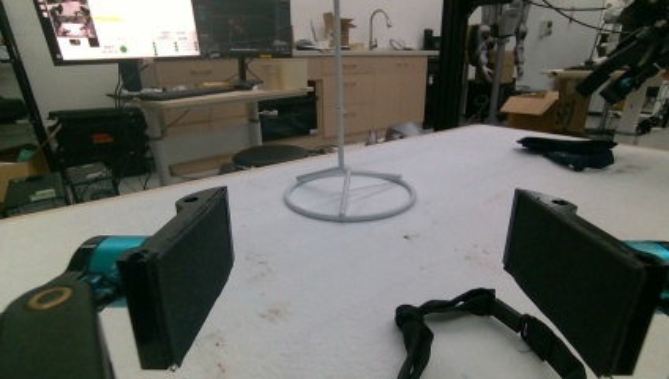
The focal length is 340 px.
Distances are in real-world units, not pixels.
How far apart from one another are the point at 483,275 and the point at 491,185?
0.185 metres

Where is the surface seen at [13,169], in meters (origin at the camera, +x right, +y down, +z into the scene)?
(-1.690, -0.104, 1.789)

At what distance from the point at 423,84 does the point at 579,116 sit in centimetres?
155.4

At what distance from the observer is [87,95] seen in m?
2.512

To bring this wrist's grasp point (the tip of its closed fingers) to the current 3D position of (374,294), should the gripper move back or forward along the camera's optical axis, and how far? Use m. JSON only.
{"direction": "forward", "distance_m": 0.098}

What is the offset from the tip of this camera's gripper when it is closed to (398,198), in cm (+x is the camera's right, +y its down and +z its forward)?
(5.6, 0.1, 24.1)

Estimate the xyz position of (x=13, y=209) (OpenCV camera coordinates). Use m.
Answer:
(-1.055, 0.065, 1.117)

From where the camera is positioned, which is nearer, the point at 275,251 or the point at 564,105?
the point at 275,251

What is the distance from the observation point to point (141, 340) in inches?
2.46

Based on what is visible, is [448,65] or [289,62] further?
[289,62]

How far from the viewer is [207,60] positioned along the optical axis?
2348 mm

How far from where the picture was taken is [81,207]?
350 mm

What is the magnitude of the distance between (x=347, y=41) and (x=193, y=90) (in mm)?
1918

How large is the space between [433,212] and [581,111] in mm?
2482

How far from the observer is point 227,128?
1.952m

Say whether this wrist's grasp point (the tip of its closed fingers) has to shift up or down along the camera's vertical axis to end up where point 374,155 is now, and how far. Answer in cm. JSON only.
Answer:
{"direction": "up", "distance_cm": 5.8}

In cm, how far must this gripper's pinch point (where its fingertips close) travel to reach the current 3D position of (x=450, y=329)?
11.0

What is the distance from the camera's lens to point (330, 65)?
2848 millimetres

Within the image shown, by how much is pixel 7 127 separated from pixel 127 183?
81.3cm

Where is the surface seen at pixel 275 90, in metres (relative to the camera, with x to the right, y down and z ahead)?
(-0.287, -0.477, 1.655)

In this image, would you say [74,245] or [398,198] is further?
[398,198]

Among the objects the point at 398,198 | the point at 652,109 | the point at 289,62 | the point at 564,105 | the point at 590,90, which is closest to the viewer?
the point at 398,198

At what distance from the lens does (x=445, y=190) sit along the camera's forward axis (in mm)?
374

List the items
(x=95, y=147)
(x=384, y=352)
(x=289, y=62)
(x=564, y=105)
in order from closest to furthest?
(x=384, y=352) → (x=289, y=62) → (x=564, y=105) → (x=95, y=147)

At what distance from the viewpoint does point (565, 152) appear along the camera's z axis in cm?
46.6

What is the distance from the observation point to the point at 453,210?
324 millimetres

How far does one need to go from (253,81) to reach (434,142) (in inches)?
59.03
